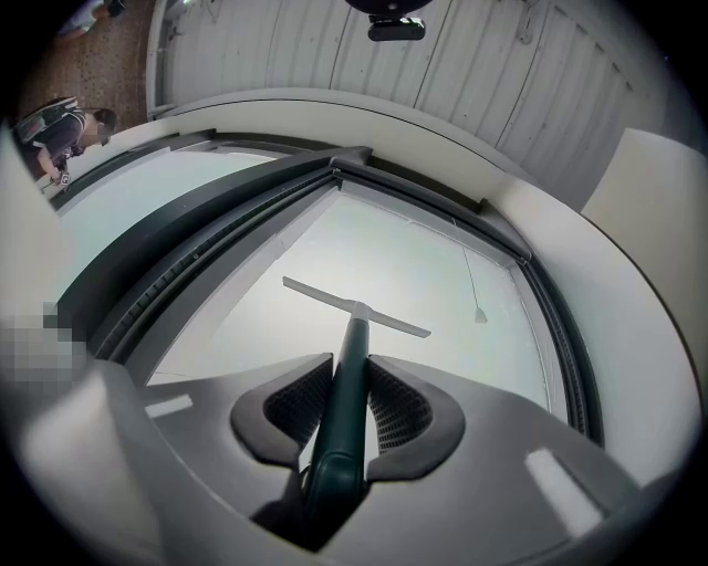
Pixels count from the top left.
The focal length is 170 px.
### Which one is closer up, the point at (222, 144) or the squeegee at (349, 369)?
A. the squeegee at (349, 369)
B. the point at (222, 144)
A

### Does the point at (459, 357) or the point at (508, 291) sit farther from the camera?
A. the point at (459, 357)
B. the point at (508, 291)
B

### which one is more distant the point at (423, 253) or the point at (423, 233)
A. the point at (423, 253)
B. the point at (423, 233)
B

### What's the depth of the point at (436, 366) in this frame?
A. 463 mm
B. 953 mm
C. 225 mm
C

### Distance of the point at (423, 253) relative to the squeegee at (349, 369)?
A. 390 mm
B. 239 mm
A

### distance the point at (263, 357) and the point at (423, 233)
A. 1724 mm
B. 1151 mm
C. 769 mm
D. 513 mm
D

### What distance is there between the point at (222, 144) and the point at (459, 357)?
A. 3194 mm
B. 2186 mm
B

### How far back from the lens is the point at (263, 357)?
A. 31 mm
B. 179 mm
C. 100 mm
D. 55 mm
B

